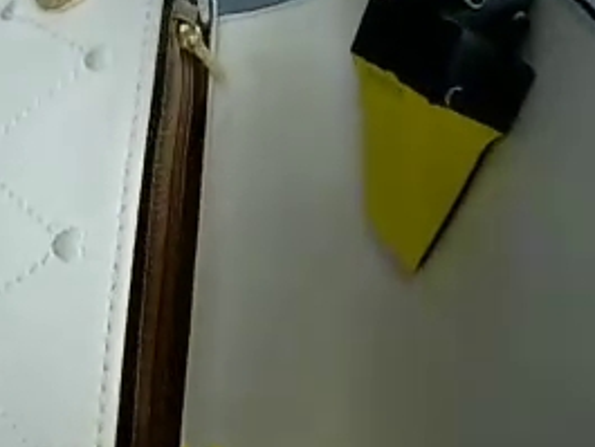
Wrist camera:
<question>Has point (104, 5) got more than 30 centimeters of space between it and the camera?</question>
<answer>No</answer>
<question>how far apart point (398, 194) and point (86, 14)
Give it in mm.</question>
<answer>Around 88 millimeters</answer>
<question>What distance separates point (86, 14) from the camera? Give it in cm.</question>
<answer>Around 10.5 centimeters</answer>
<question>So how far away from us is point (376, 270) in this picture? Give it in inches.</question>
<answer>Around 4.2 inches</answer>
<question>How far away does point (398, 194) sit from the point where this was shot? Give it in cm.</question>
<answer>Around 9.6 centimeters</answer>
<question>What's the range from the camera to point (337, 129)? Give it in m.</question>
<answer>Around 0.121 meters</answer>
